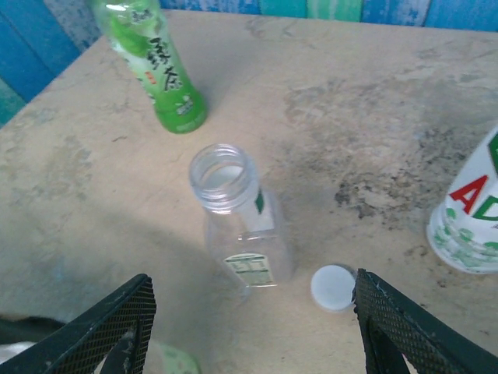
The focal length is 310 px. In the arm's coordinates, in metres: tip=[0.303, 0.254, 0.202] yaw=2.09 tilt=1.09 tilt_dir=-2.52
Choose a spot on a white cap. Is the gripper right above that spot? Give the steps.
White cap: at (332, 284)
Spot straight below the gripper: (301, 354)
Gap right in the image ≈ 0.033 m
Gap up in the image ≈ 0.055 m
Image right, in the arm's axes = (cos(yaw), sin(yaw)) = (cos(2.09), sin(2.09)) = (-0.496, 0.868)
Image up, in the arm's axes = (-sin(yaw), cos(yaw)) = (-0.868, -0.496)
Move = gap right · image right + gap up · image up = 0.033 · (-0.496, 0.868) + 0.055 · (-0.868, -0.496) = (-0.064, 0.001) m
Target = tip + move = (0.303, 0.254) + (-0.064, 0.001) = (0.239, 0.255) m
Length of the move = √((-0.064)² + 0.001²) = 0.064 m
Lined up (within 0.02 m)? 0.064 ≥ 0.02, so no
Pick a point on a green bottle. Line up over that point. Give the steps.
Green bottle: at (134, 25)
Spot straight below the gripper: (301, 354)
Gap right in the image ≈ -0.126 m
Gap up in the image ≈ 0.270 m
Image right, in the arm's axes = (cos(yaw), sin(yaw)) = (cos(2.09), sin(2.09)) = (-0.496, 0.868)
Image up, in the arm's axes = (-sin(yaw), cos(yaw)) = (-0.868, -0.496)
Move = gap right · image right + gap up · image up = -0.126 · (-0.496, 0.868) + 0.270 · (-0.868, -0.496) = (-0.172, -0.243) m
Target = tip + move = (0.303, 0.254) + (-0.172, -0.243) = (0.131, 0.011) m
Length of the move = √((-0.172)² + (-0.243)²) = 0.298 m
Lined up to begin with (within 0.02 m)? 0.298 ≥ 0.02, so no
